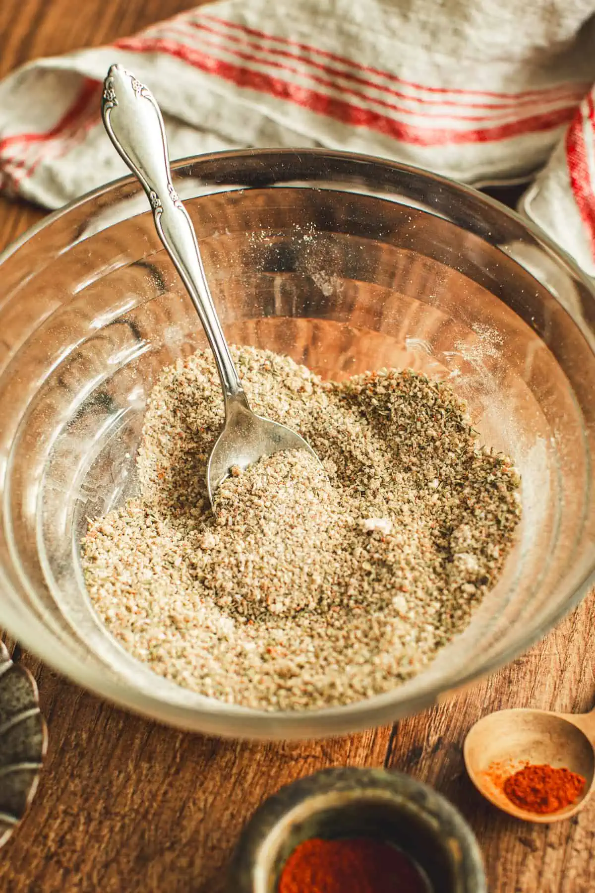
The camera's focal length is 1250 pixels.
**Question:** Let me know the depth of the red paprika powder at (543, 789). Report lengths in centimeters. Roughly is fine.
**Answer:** 39 cm.

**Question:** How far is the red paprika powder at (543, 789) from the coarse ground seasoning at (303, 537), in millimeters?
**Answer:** 112 mm.

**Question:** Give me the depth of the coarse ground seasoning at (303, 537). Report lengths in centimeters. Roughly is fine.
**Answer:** 42 cm.

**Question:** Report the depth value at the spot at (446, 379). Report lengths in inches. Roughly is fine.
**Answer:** 18 in.

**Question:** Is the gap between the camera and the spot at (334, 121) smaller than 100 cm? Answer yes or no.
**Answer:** Yes.

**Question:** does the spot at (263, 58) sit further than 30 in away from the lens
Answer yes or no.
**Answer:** No.

